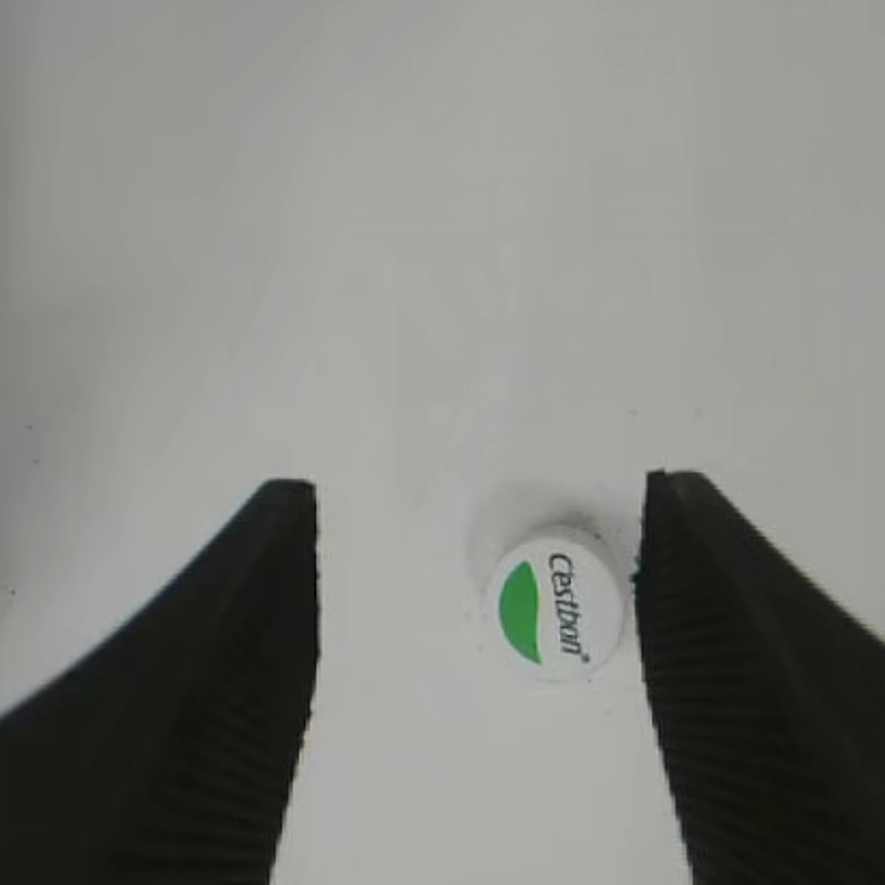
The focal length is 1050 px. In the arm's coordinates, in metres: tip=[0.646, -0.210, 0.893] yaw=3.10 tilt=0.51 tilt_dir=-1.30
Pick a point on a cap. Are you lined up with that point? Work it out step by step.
Cap: pixel (554, 608)
Where the gripper would land: (556, 476)
Offset right in the picture ~ 0.000 m
Offset up in the picture ~ -0.027 m
Picture right, in the arm's axes = (cos(yaw), sin(yaw)) = (cos(3.10), sin(3.10)) = (-0.999, 0.042)
Picture up, in the arm's axes = (-sin(yaw), cos(yaw)) = (-0.042, -0.999)
Move = offset right * picture right + offset up * picture up = 0.000 * (-0.999, 0.042) + (-0.027) * (-0.042, -0.999) = (0.001, 0.027) m
Goal = tip + move = (0.646, -0.210) + (0.001, 0.027) = (0.647, -0.183) m
Length of the move = sqrt(0.001**2 + 0.027**2) = 0.027 m
Lined up (within 0.02 m)? 0.027 >= 0.02, so no
